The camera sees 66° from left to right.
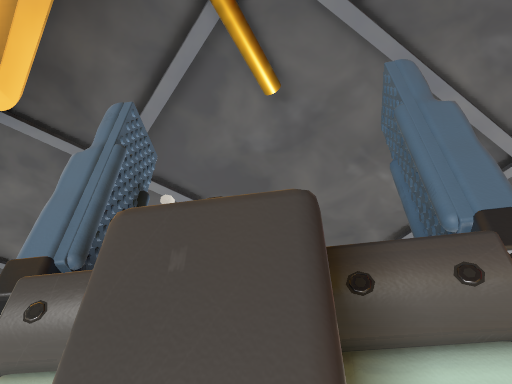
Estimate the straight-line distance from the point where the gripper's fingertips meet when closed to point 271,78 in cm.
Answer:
4.9

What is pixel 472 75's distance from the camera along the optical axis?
205mm

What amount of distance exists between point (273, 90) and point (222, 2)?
0.158 ft

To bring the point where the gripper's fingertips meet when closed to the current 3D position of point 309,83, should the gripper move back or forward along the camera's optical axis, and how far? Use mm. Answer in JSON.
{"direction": "forward", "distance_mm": 53}

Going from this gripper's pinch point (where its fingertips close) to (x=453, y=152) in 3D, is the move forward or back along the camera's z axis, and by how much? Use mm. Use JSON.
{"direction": "back", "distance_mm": 55}

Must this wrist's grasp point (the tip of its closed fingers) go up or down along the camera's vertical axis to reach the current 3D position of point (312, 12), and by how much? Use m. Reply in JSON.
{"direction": "up", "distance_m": 0.052}

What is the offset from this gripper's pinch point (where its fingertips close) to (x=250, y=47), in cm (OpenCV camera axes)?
(-0.4, -3.7, 3.0)

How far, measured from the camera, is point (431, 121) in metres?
0.110

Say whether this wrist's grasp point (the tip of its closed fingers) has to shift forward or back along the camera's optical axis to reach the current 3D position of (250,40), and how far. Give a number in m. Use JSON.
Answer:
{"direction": "forward", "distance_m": 0.028}

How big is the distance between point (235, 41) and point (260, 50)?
0.013m

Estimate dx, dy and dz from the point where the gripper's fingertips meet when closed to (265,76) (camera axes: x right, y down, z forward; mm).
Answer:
(3, -26, 40)

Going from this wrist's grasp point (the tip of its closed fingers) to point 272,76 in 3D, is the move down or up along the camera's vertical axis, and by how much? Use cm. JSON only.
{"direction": "up", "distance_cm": 2.7}

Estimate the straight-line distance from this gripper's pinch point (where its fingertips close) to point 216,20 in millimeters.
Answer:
57

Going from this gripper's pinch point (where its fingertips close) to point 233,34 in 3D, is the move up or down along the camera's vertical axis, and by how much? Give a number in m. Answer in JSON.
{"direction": "up", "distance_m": 0.041}

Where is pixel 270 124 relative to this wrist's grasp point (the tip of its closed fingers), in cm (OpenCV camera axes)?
(0.7, -0.8, 7.1)

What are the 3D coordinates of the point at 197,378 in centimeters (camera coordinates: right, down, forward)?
(-0.6, 1.9, 4.0)

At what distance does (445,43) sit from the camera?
0.634 feet

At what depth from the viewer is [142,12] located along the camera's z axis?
0.600 feet

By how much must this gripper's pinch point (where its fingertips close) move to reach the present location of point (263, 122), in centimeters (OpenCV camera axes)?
(0.3, -0.9, 7.0)
